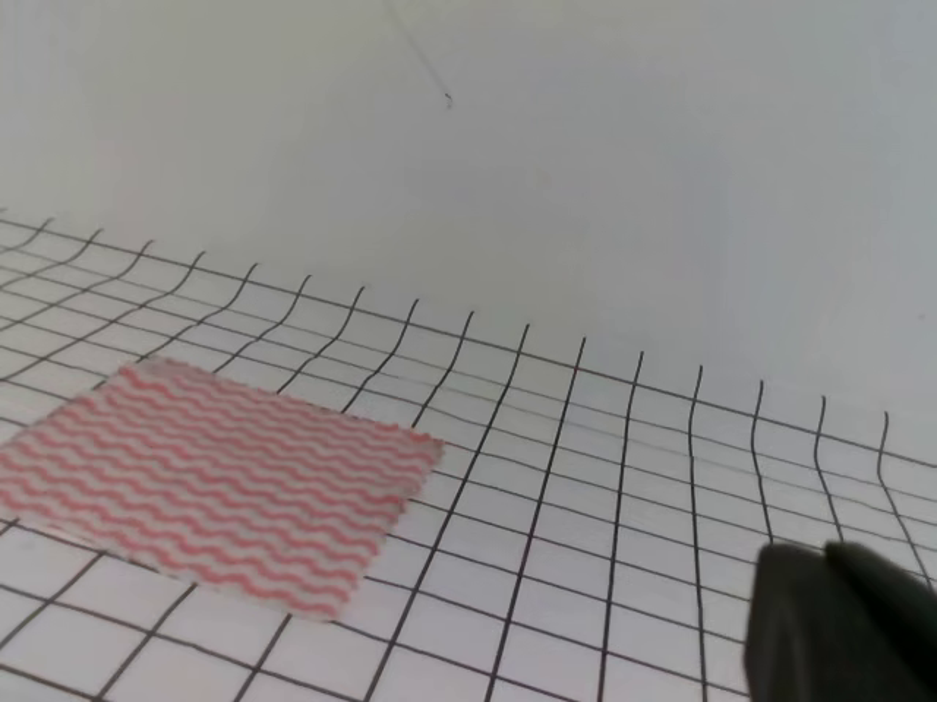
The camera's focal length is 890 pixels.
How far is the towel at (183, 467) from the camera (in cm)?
52.6
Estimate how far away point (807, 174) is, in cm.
66.5
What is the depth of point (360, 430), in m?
0.58
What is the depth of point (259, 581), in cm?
44.9
